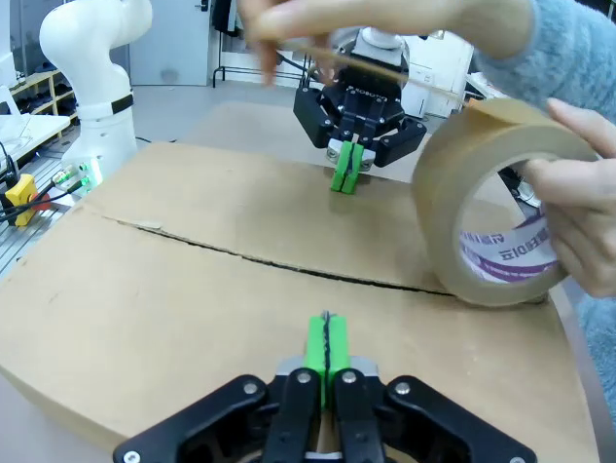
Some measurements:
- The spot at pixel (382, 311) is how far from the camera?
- about 180 millimetres
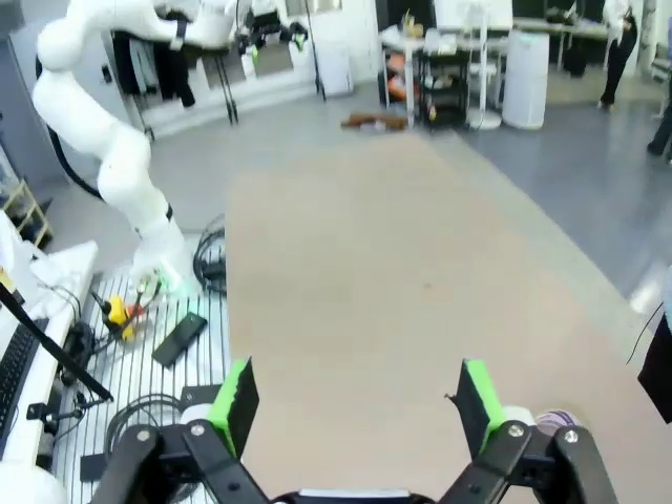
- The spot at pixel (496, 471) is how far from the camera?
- about 77 millimetres
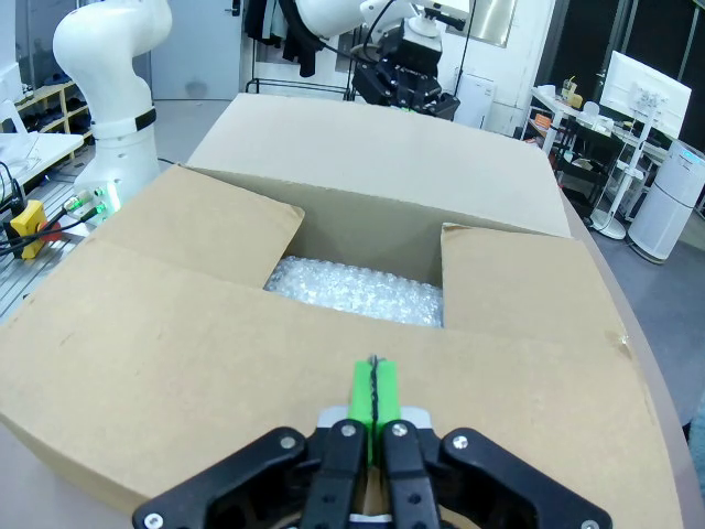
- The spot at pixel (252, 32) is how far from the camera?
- about 3160 millimetres
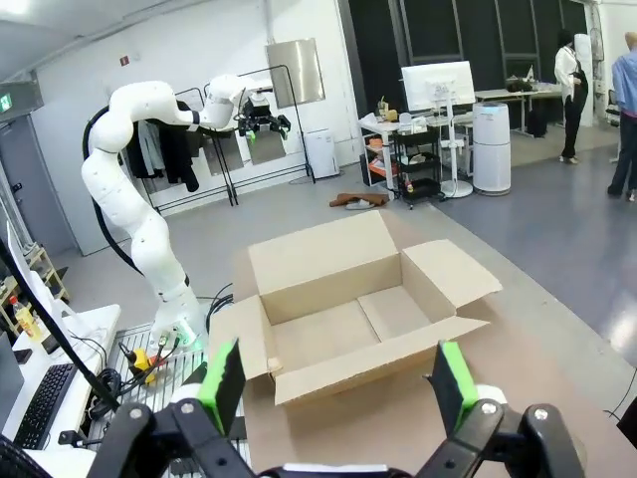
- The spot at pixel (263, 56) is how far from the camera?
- about 3911 millimetres
